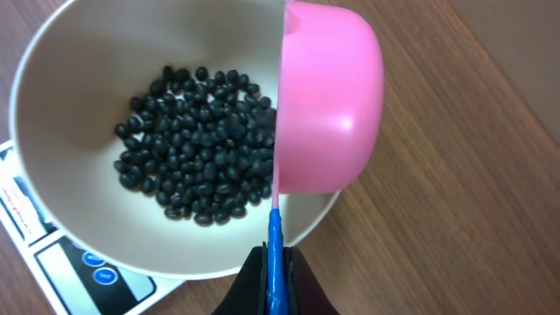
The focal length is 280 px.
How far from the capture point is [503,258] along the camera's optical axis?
0.908 feet

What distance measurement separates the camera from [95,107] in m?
0.17

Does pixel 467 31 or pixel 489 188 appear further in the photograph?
pixel 467 31

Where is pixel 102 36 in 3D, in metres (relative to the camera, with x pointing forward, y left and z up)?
(0.162, 0.100, 0.069)

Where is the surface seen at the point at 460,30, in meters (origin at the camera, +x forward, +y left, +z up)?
(0.327, -0.214, 0.148)

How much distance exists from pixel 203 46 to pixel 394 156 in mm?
199

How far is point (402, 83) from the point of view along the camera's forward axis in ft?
0.97

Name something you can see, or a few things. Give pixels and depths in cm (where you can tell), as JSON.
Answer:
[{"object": "beans", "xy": [197, 144], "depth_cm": 19.1}, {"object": "pink scoop", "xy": [328, 97]}, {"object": "bowl", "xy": [52, 105], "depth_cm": 14.5}]

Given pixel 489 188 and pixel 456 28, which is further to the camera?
pixel 456 28

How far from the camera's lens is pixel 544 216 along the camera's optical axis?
0.973ft

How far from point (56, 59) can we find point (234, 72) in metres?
0.11

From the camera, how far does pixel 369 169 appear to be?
268 millimetres

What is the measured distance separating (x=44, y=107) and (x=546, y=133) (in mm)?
460

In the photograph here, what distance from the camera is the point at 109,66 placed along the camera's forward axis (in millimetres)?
175

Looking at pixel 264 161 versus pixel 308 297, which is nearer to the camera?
pixel 308 297

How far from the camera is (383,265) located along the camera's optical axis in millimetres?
252

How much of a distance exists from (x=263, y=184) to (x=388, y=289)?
0.15 meters

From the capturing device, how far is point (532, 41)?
32.8cm
